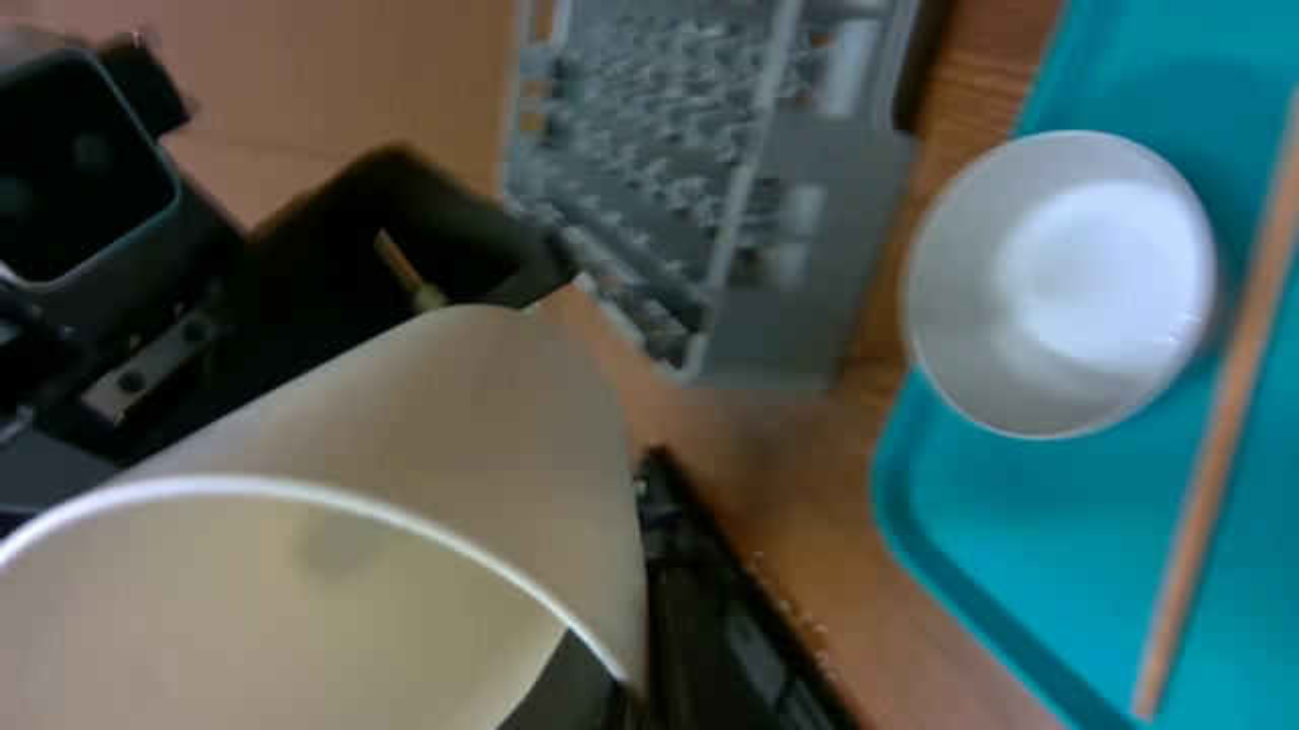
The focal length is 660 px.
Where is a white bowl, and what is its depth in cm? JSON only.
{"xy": [1062, 270], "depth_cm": 28.9}
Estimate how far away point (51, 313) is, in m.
0.151
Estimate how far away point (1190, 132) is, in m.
0.251
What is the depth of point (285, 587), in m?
0.107
